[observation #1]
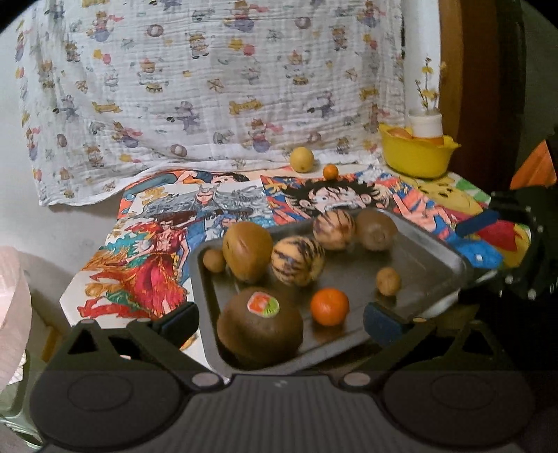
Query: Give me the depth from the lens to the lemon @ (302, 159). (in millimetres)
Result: 540 mm
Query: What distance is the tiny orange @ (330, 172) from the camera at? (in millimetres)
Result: 506 mm
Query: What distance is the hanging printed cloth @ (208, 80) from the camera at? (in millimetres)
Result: 439 mm
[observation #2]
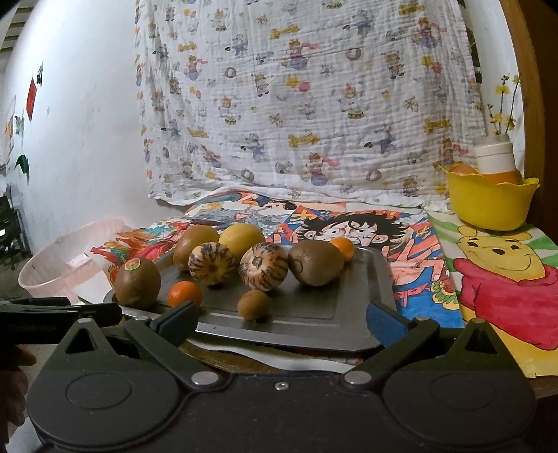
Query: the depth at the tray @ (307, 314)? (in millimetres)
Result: 233 mm
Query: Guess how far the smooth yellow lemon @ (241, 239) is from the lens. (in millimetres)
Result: 324 mm
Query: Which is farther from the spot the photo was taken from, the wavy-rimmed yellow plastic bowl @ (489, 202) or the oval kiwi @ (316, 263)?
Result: the wavy-rimmed yellow plastic bowl
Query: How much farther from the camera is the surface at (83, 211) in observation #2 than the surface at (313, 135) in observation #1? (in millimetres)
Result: 558 mm
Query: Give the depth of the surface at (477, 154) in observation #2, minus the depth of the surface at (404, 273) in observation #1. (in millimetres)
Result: 69 mm
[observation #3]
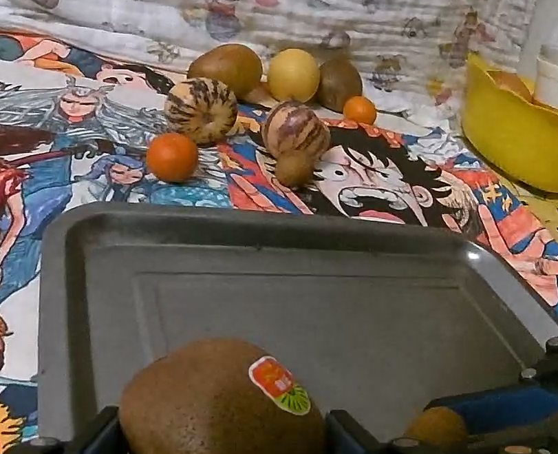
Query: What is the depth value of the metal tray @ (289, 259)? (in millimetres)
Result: 290 mm
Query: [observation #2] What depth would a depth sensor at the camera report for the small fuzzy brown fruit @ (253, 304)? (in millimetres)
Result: 221 mm
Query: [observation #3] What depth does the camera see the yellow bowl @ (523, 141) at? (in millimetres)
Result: 513 mm
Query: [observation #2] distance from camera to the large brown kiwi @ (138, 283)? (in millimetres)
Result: 231 mm
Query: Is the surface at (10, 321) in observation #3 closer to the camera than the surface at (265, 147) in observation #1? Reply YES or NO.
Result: YES
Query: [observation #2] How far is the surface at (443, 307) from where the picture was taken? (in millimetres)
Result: 179 mm
